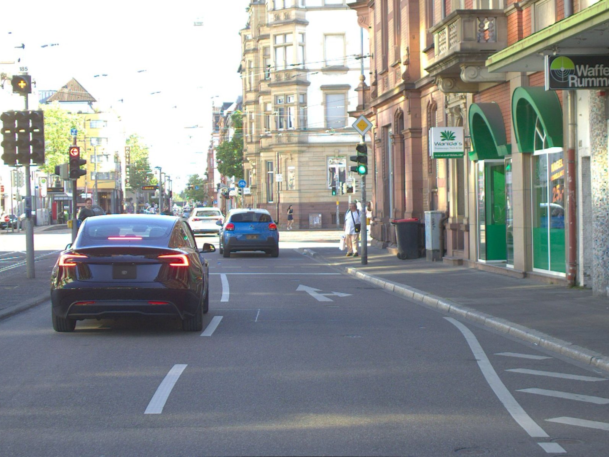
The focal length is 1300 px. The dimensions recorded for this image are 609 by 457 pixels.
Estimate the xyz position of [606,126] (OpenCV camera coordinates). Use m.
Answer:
(4.60, -1.54, 19.86)

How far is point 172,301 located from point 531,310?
587 centimetres

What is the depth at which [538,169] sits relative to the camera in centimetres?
2501

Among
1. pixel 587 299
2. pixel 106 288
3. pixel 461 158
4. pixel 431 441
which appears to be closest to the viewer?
pixel 431 441

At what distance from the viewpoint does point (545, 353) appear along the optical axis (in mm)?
13863

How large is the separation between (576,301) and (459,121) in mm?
13530

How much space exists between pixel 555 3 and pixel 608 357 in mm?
12364

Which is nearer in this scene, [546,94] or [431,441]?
[431,441]

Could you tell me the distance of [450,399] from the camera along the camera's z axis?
34.5 ft

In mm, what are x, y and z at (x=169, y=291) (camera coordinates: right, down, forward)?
(-1550, 721, 15007)

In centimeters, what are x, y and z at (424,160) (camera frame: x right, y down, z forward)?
(335, -188, 3641)

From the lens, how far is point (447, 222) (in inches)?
1304

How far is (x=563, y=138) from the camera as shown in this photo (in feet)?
74.3

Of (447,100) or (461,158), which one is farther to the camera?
(447,100)

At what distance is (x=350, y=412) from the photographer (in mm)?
9788

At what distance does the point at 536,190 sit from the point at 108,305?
1215 cm

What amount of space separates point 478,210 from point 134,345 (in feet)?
55.5

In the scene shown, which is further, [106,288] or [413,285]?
[413,285]

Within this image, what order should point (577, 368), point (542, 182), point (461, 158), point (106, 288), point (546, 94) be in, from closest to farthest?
point (577, 368) → point (106, 288) → point (546, 94) → point (542, 182) → point (461, 158)

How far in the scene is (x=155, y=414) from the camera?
31.8ft

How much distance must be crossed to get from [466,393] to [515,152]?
15.9 m

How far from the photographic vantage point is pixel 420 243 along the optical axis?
1385 inches

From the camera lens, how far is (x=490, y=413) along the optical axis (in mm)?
9762
